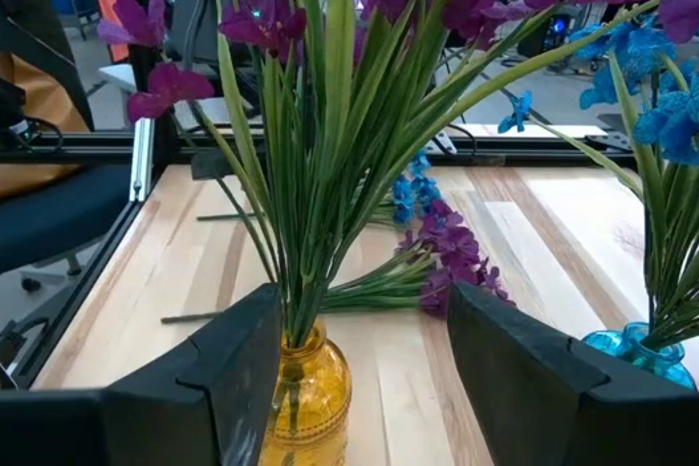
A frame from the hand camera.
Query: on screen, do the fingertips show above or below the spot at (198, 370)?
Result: Above.
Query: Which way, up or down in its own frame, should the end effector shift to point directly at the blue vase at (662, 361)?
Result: Down.
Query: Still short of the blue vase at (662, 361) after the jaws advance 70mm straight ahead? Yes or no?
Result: Yes.
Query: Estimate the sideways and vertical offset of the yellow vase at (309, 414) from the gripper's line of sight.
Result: Left 19mm; down 114mm.
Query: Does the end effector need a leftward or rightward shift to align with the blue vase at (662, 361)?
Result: Right.
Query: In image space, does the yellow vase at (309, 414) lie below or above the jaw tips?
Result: Below.
